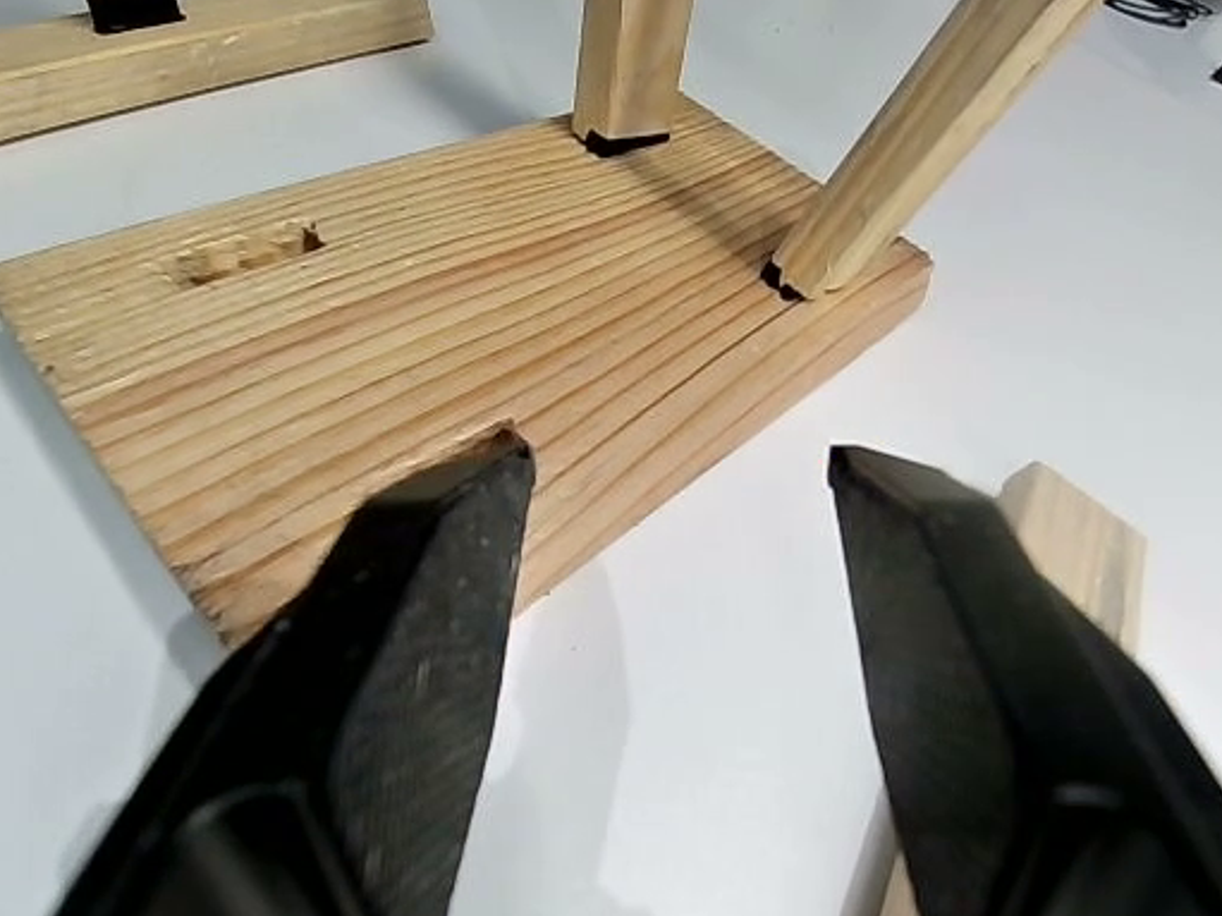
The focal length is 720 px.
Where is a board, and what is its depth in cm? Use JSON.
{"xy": [460, 357], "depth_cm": 17.0}
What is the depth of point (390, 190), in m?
0.207
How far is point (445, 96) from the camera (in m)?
0.285
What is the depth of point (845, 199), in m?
0.197
